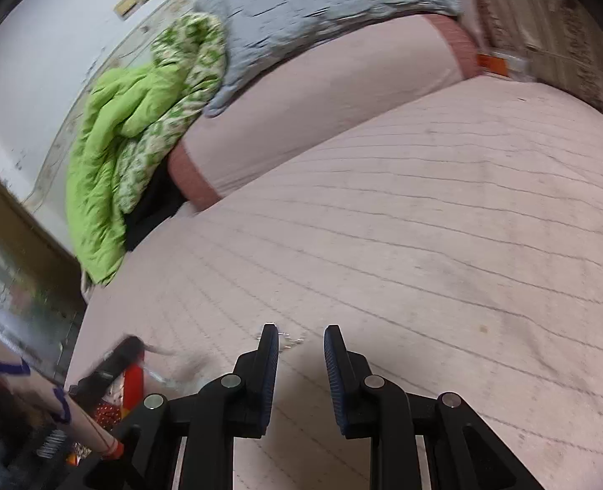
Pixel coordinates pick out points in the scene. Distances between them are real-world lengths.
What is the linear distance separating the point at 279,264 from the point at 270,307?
54 mm

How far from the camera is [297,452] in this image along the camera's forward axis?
0.135 meters

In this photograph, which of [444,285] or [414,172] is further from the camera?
[414,172]

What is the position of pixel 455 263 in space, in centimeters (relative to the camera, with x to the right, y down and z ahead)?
(12.1, 1.3, 17.6)

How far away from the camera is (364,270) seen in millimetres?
220

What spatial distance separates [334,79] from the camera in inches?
16.74

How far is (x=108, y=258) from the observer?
22.73 inches

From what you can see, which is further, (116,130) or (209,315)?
(116,130)

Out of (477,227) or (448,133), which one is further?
(448,133)

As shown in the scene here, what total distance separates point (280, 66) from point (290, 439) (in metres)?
0.586

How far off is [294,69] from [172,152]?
334 mm

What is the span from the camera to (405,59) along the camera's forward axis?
387 mm

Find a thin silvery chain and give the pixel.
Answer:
(290, 338)

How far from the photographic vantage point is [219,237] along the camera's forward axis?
40.4cm

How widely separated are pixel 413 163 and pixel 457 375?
0.800ft

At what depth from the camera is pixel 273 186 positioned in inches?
16.87

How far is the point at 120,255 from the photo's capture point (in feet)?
2.002

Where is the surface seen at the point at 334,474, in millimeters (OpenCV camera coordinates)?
(21, 144, 113)
